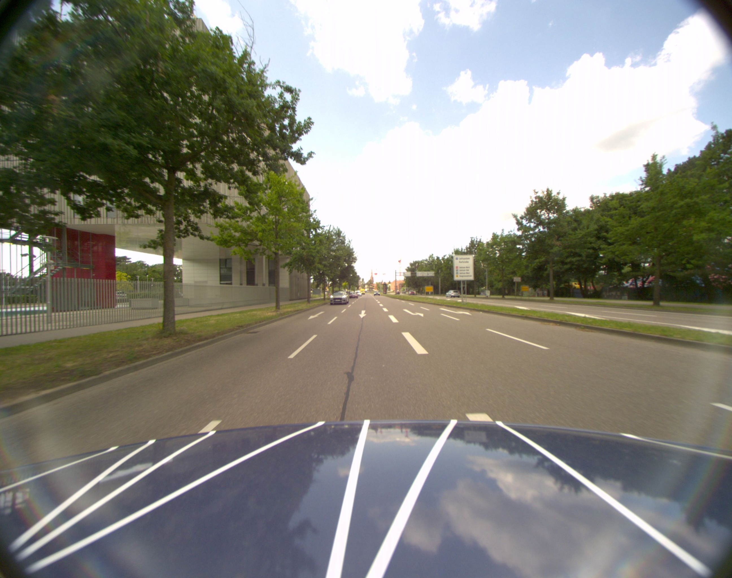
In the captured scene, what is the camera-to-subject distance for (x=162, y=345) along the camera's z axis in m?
7.52

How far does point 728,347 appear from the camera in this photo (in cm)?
544

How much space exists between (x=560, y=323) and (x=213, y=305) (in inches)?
923

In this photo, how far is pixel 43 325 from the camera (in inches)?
406

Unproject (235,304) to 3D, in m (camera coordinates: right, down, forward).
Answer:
(-12.90, 1.21, 25.21)

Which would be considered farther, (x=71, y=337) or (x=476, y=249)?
(x=476, y=249)

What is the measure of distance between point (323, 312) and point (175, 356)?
12.6 meters

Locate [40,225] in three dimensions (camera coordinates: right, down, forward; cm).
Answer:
(-871, -176, 685)

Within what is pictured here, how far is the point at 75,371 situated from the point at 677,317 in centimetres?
2418

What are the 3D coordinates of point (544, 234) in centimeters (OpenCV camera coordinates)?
(1801, -581, 2606)

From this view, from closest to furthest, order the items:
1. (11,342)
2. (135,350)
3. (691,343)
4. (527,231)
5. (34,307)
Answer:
(691,343), (135,350), (11,342), (34,307), (527,231)

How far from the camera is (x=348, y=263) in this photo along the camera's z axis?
4636 cm

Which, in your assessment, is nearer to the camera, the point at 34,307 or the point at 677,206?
the point at 34,307

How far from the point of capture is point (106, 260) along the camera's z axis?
79.4 ft

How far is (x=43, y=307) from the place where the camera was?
10345 mm

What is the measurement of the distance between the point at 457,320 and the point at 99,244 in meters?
32.2

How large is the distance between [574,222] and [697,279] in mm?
14652

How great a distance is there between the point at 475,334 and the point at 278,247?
13.7 metres

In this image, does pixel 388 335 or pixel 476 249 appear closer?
pixel 388 335

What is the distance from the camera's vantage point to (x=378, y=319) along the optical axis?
14.1 m

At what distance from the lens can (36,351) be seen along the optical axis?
7267 mm

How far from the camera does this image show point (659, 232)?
1655cm

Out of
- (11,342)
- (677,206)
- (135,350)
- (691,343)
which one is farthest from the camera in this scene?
(677,206)
